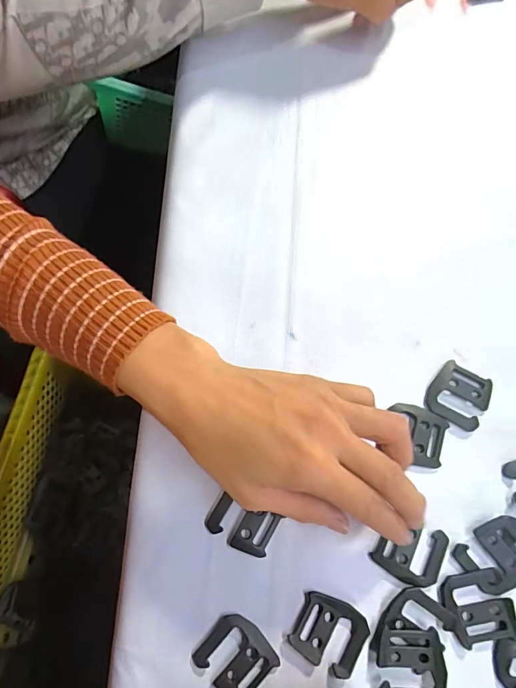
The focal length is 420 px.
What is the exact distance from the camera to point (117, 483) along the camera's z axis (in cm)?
39.6

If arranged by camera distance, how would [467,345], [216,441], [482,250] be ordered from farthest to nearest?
[482,250] > [467,345] > [216,441]

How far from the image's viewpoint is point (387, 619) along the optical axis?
22.4 centimetres

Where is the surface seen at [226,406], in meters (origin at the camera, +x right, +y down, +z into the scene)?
(-0.017, 0.033, 0.208)

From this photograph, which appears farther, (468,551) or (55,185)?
(55,185)

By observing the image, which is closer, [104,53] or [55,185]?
[104,53]

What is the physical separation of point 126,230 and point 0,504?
1.138 ft

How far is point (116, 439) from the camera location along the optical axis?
0.413 metres

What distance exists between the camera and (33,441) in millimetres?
370

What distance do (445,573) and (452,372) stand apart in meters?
0.124

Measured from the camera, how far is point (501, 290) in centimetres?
32.6

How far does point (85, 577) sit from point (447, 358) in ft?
1.184

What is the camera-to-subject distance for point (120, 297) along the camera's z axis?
0.233 metres

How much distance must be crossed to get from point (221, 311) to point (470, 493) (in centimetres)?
19.5

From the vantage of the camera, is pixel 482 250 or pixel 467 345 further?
pixel 482 250

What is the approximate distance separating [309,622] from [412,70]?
0.419m

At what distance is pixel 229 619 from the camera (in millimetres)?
216

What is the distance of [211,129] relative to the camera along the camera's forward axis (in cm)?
35.3

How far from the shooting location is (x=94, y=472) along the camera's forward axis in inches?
15.55

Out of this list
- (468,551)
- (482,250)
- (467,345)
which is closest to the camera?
(468,551)

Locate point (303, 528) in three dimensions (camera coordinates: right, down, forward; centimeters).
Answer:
(2.7, 11.1, 24.0)

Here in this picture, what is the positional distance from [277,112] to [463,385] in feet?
0.816

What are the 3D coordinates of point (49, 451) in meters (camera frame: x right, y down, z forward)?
(-0.221, 0.115, 0.411)
